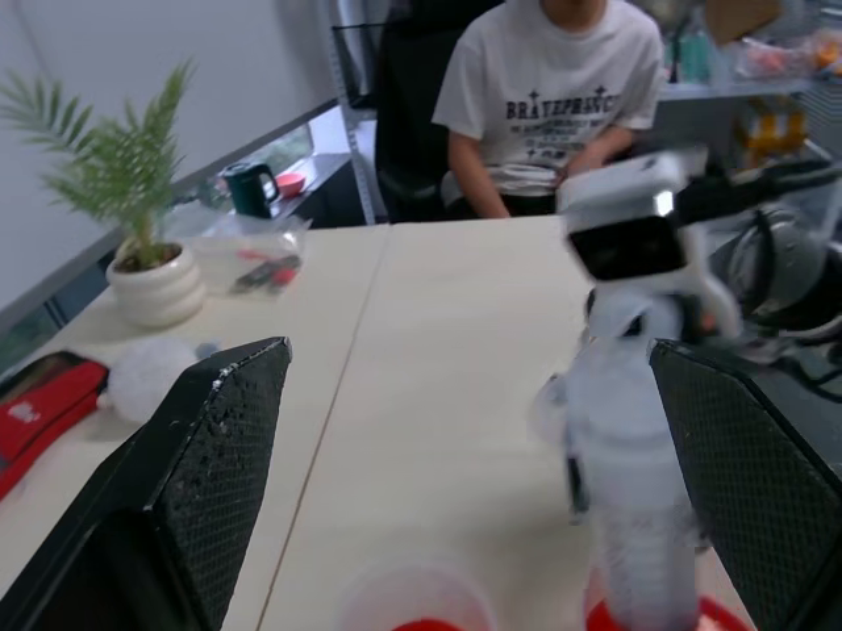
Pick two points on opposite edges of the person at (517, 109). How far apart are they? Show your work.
Actual span ≈ 52.8 cm
Edges: (434, 109), (655, 109)
Span in pixels = 655 − 434 = 221 px
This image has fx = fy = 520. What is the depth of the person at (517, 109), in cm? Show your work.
Distance = focal length × actual span ÷ span in pixels = 520 × 52.8 ÷ 221 = 124.2 cm
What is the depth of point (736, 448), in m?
0.074
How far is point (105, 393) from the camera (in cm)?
45.9
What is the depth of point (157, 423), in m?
0.066
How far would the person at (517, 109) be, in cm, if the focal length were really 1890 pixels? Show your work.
Distance = focal length × actual span ÷ span in pixels = 1890 × 52.8 ÷ 221 = 451.5 cm
